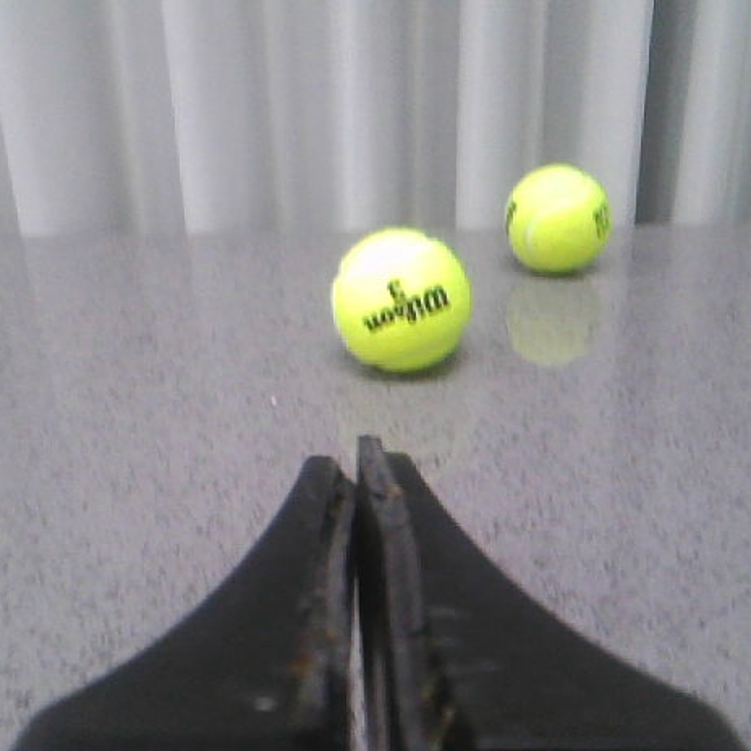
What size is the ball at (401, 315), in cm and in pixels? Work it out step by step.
Physical size ~ 7.0 cm
Opposite edges: (401, 229), (401, 371)
Size in pixels = 371 - 229 = 142 px
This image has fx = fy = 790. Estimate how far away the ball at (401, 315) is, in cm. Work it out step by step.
Distance from the camera = focal length * physical size / size in pixels = 790 * 7.0 / 142 = 38.9 cm
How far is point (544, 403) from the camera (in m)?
0.360
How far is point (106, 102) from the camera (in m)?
0.673
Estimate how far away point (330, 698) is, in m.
0.066
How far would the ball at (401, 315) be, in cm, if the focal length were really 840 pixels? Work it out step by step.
Distance from the camera = focal length * physical size / size in pixels = 840 * 7.0 / 142 = 41.4 cm
